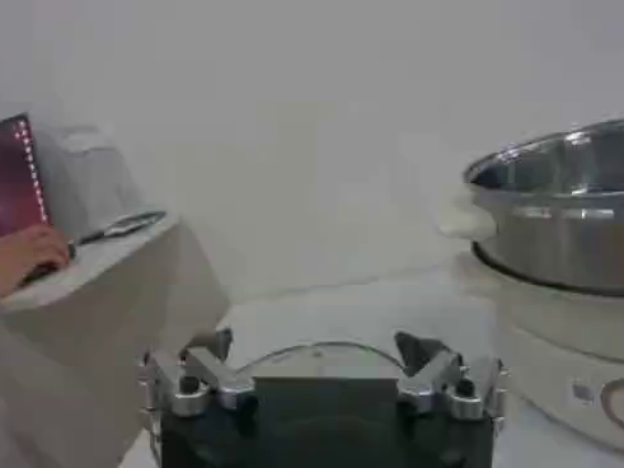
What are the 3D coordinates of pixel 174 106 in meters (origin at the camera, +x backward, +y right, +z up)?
(-0.744, -0.248, 0.230)

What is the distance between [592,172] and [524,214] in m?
0.219

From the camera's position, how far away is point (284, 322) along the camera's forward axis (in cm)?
71.1

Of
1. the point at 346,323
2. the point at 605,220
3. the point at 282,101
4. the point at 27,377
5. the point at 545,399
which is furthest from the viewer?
the point at 27,377

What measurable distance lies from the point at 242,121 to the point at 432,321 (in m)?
0.455

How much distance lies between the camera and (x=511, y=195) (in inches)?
13.06

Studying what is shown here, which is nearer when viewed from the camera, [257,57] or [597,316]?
[597,316]

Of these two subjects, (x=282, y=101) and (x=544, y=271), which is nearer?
(x=544, y=271)

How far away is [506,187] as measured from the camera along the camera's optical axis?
1.564ft

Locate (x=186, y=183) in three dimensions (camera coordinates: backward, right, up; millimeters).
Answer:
(-787, -240, 95)

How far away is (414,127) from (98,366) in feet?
2.831

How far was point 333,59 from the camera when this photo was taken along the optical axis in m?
0.678

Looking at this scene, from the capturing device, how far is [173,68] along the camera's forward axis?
723mm

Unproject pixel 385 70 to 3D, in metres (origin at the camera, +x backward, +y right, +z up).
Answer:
(-0.671, 0.116, 0.260)

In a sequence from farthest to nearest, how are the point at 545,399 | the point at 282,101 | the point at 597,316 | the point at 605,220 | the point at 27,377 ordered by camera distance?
1. the point at 27,377
2. the point at 282,101
3. the point at 545,399
4. the point at 597,316
5. the point at 605,220

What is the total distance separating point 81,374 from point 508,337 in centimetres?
95.3

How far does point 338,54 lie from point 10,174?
66.5 centimetres

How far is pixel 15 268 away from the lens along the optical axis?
0.531 metres

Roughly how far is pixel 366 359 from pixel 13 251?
1.605 feet

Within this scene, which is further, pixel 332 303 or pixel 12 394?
pixel 12 394

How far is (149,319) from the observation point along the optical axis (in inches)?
35.18

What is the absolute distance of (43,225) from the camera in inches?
22.99

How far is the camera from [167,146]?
2.530 ft
